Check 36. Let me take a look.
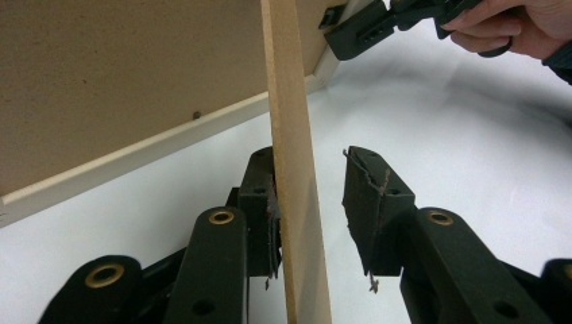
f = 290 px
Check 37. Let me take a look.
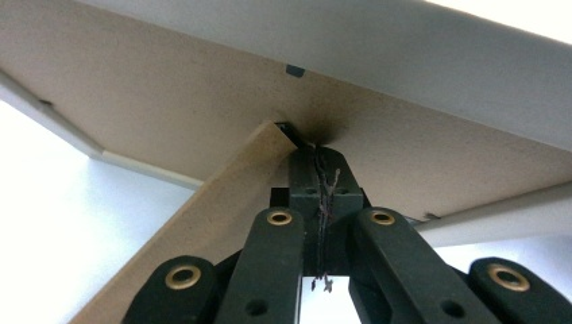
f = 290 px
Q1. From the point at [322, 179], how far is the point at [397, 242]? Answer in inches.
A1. 1.3

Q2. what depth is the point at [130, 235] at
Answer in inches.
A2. 8.0

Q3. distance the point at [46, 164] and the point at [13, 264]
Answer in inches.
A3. 3.1

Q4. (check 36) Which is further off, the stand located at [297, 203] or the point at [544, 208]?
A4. point at [544, 208]

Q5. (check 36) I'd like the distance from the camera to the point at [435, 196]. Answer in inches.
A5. 8.2

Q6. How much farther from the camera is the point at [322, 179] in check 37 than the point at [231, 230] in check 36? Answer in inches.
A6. 0.9

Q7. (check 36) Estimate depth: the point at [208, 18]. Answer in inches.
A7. 5.6

